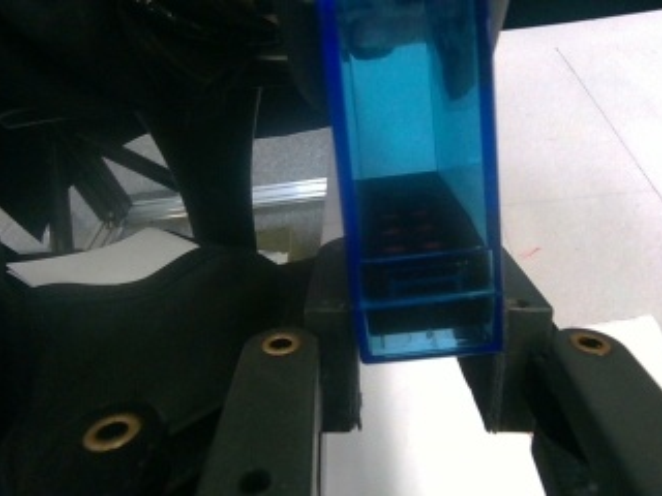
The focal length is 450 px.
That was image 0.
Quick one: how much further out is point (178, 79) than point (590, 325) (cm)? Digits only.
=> 10.0
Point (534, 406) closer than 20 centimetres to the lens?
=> Yes.
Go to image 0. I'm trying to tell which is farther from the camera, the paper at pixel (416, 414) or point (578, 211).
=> point (578, 211)
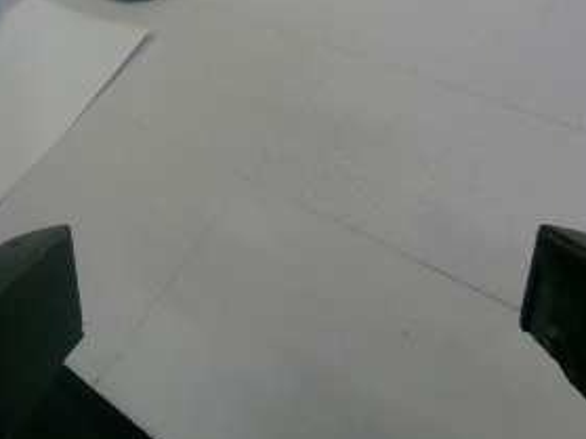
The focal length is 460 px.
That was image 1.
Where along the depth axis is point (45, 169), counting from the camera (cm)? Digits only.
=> 22.1
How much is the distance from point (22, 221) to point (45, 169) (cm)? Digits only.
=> 3.0
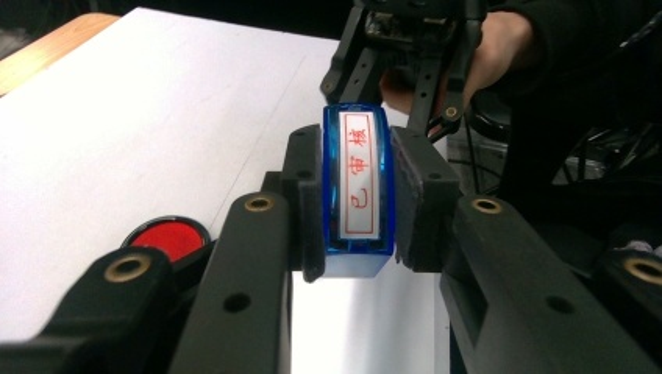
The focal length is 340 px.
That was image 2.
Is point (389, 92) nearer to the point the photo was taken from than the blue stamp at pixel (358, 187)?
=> No.
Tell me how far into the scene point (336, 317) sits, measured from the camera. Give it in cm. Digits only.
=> 24.3
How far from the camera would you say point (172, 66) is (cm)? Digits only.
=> 44.3
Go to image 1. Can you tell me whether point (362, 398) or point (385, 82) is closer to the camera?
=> point (362, 398)
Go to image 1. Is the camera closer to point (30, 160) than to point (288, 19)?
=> Yes.
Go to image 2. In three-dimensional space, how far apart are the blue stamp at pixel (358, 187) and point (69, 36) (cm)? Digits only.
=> 62.2
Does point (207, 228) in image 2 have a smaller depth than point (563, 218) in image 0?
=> No.
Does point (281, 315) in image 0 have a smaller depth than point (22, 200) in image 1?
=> No.
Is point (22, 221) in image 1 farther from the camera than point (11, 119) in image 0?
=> No.
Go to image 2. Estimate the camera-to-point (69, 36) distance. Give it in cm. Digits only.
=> 50.7
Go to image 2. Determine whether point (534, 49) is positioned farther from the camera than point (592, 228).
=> No.
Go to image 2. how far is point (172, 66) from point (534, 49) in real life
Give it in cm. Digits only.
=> 41.3
